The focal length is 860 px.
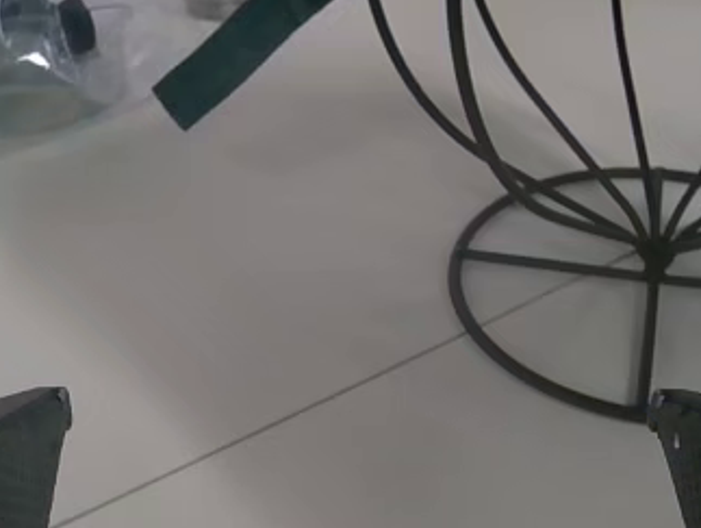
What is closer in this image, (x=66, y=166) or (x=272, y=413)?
(x=272, y=413)

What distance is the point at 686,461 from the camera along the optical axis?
9.5 centimetres

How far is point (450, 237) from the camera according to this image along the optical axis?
30.2cm

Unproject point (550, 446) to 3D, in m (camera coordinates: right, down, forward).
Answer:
(0.052, 0.048, 0.225)

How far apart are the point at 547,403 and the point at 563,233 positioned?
79 mm

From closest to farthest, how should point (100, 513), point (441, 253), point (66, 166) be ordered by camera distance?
point (100, 513) < point (441, 253) < point (66, 166)

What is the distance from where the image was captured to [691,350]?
0.25 meters

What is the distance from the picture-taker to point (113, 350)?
0.27m

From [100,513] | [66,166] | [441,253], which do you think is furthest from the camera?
[66,166]

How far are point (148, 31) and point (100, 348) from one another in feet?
0.82

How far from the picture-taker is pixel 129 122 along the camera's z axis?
0.40 m

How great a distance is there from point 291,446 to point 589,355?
0.09 m

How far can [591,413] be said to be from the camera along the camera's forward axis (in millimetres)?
233

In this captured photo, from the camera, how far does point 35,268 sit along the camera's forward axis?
0.31 meters

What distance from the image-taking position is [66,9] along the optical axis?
38.1 centimetres

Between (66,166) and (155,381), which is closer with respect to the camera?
(155,381)

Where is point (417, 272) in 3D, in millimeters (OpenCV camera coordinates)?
(22, 3, 289)

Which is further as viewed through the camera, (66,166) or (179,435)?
(66,166)

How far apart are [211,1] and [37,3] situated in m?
0.13

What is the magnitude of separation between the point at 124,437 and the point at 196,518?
38 mm

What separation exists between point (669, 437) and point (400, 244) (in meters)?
0.21

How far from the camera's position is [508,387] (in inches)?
9.59

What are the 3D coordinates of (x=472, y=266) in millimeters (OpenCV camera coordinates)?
(39, 1, 289)
